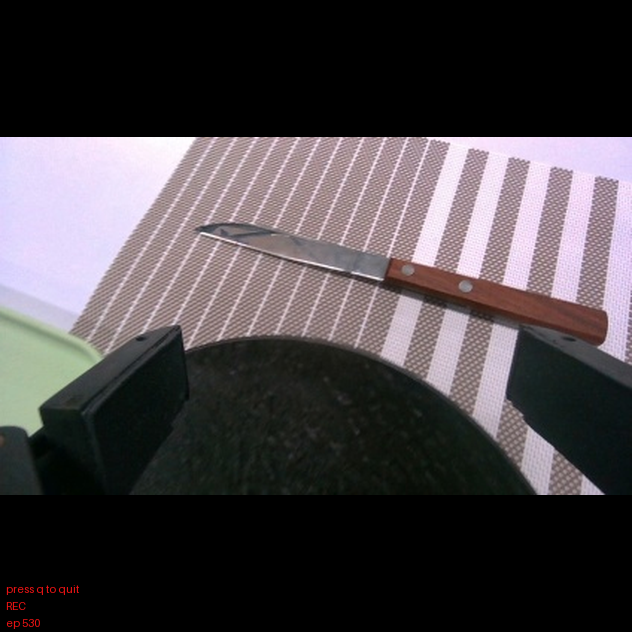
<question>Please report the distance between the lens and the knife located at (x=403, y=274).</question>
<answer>About 15cm from the camera.</answer>
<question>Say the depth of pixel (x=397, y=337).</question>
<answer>Its depth is about 15cm.</answer>
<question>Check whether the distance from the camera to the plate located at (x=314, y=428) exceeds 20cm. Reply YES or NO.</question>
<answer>NO</answer>
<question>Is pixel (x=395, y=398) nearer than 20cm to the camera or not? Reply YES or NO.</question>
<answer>YES</answer>
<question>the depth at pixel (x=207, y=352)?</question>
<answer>Roughly 13cm.</answer>
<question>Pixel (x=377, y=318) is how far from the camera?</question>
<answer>That's 16cm.</answer>
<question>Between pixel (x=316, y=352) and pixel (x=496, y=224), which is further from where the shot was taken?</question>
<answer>pixel (x=496, y=224)</answer>
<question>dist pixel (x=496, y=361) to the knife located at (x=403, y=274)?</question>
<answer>6cm</answer>
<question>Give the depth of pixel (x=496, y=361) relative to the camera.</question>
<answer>Pixel (x=496, y=361) sits about 15cm away.</answer>
